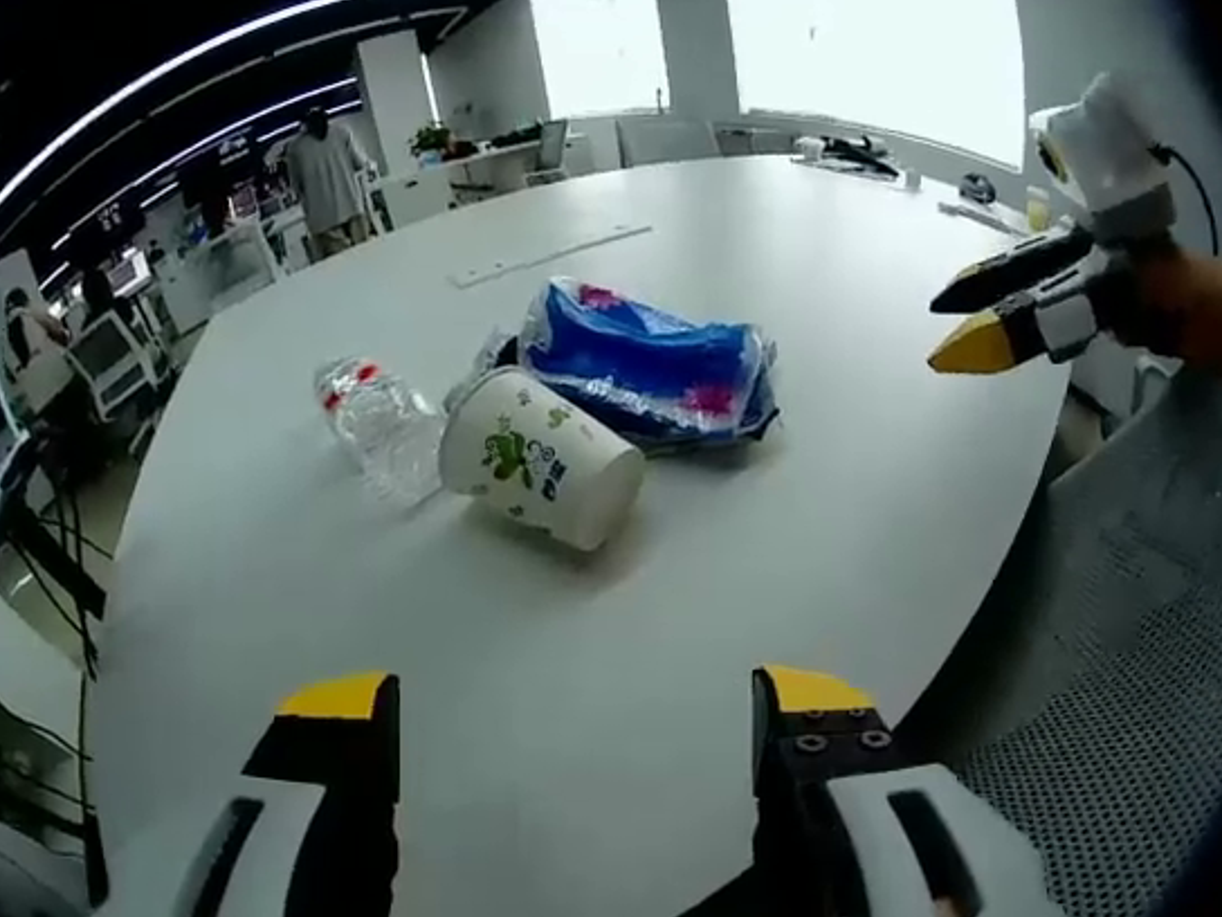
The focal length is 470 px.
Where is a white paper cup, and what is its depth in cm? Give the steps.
Position in the image: (524, 450)
Opposite edges: (453, 413), (632, 503)
Size in pixels = √((632 − 453)² + (503 − 413)²) = 200 px
Real size ≈ 9.5 cm
Distance = focal length × real size / size in pixels = 470 × 9.5 / 200 = 22.3 cm
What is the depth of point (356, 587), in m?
0.229
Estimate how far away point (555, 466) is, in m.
0.201
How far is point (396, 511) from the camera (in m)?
0.268
